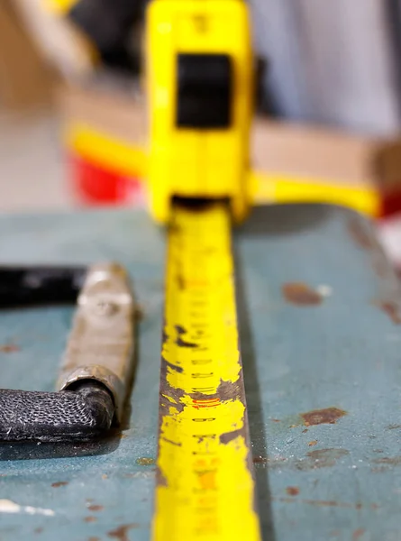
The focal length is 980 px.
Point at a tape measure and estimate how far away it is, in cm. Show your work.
Position in the image: (202, 389)
Endpoints: (199, 208), (205, 538)
Apparent span = √((205 - 199)² + (538 - 208)²) = 330 px
Physical span ≈ 10.0 cm
Depth = focal length × physical span / apparent span = 980 × 10.0 / 330 = 29.7 cm
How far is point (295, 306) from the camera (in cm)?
35.0
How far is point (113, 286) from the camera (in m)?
0.344
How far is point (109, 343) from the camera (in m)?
0.319
